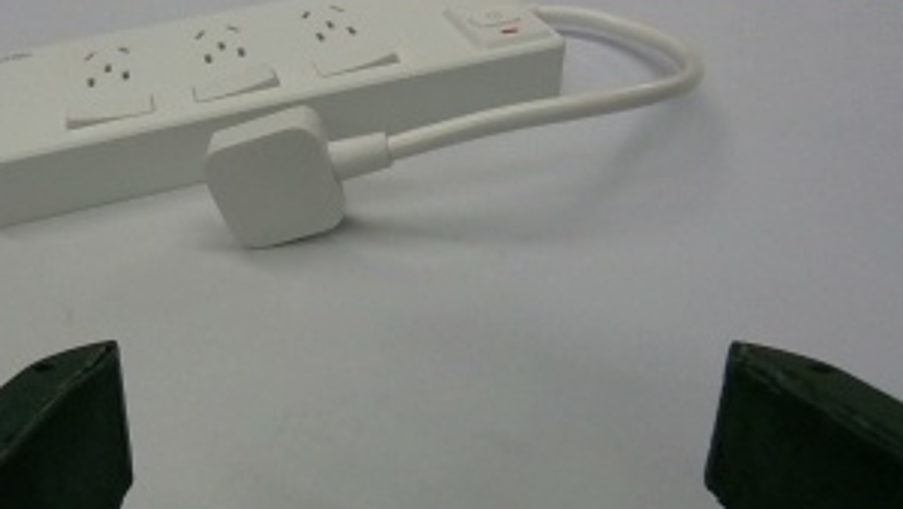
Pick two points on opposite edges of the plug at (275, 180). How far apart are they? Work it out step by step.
Real size ~ 5.2 cm
Endpoints: (216, 200), (384, 144)
Apparent size = sqrt((384 - 216)**2 + (200 - 144)**2) = 177 px
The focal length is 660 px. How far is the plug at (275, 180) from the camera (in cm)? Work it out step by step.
Depth = focal length * real size / apparent size = 660 * 5.2 / 177 = 19.4 cm
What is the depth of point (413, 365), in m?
0.169
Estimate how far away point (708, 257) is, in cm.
18.9
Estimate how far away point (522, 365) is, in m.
0.166
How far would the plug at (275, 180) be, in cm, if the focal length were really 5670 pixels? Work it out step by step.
Depth = focal length * real size / apparent size = 5670 * 5.2 / 177 = 166.6 cm
